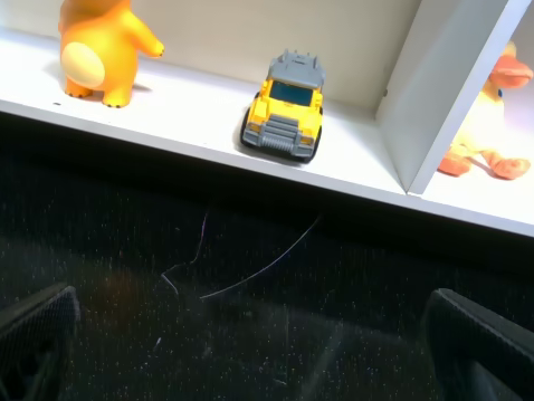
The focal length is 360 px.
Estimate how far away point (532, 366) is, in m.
0.064
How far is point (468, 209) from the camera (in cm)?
28.7
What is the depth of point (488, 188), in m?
0.318
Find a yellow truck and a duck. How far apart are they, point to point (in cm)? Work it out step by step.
Yellow truck: pixel (279, 131), depth ≈ 27.5 cm
Duck: pixel (480, 129), depth ≈ 33.3 cm
Offset in the image plane ≈ 19.6 cm
Depth offset = 33.3 - 27.5 = 5.8 cm
Straight-line distance = √(offset in the image plane² + depth offset²) = √(19.6² + 5.8²) = 20.4 cm
